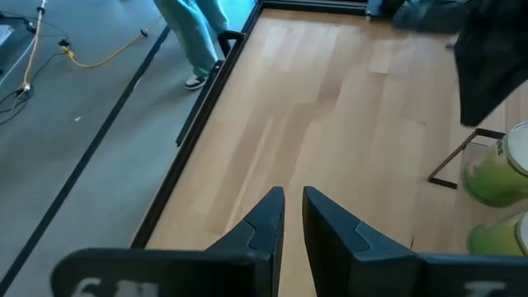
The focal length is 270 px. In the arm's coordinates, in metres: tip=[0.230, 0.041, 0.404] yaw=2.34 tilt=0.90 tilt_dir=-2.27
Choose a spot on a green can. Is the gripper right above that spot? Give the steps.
Green can: pixel (496, 173)
Spot straight below the gripper: (302, 285)
Offset right in the image ≈ 0.226 m
Offset up in the image ≈ 0.094 m
Image right, in the arm's axes = (cos(yaw), sin(yaw)) = (cos(2.34), sin(2.34)) = (-0.696, 0.718)
Image up, in the arm's axes = (-sin(yaw), cos(yaw)) = (-0.718, -0.696)
Move = offset right × image right + offset up × image up = 0.226 × (-0.696, 0.718) + 0.094 × (-0.718, -0.696) = (-0.225, 0.097) m
Goal = tip + move = (0.230, 0.041) + (-0.225, 0.097) = (0.005, 0.138) m
Distance to move = √((-0.225)² + 0.097²) = 0.245 m
Lined up (within 0.02 m)? 0.245 ≥ 0.02, so no
